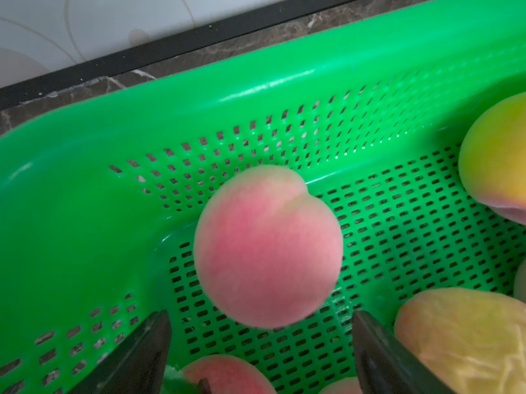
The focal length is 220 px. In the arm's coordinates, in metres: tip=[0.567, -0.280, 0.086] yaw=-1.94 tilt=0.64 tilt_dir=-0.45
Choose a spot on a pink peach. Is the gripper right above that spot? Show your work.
Pink peach: pixel (232, 376)
Going straight down, the gripper lands at: (254, 288)
Offset right in the picture ≈ -0.012 m
Offset up in the picture ≈ -0.032 m
Picture right, in the arm's axes = (cos(yaw), sin(yaw)) = (cos(-1.94), sin(-1.94)) = (-0.361, -0.933)
Picture up, in the arm's axes = (-sin(yaw), cos(yaw)) = (0.933, -0.361)
Move = offset right × picture right + offset up × picture up = -0.012 × (-0.361, -0.933) + (-0.032) × (0.933, -0.361) = (-0.026, 0.023) m
New position = tip + move = (0.567, -0.280) + (-0.026, 0.023) = (0.541, -0.257) m
Length of the move = √((-0.026)² + 0.023²) = 0.035 m
Lined up (within 0.02 m)? 0.035 ≥ 0.02, so no
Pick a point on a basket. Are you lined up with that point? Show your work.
Basket: pixel (76, 204)
Going straight down, the gripper lands at: (254, 288)
Offset right in the picture ≈ -0.073 m
Offset up in the picture ≈ 0.046 m
Picture right, in the arm's axes = (cos(yaw), sin(yaw)) = (cos(-1.94), sin(-1.94)) = (-0.361, -0.933)
Picture up, in the arm's axes = (-sin(yaw), cos(yaw)) = (0.933, -0.361)
Move = offset right × picture right + offset up × picture up = -0.073 × (-0.361, -0.933) + 0.046 × (0.933, -0.361) = (0.069, 0.052) m
New position = tip + move = (0.567, -0.280) + (0.069, 0.052) = (0.636, -0.228) m
Length of the move = √(0.069² + 0.052²) = 0.086 m
Lined up (within 0.02 m)? 0.086 ≥ 0.02, so no
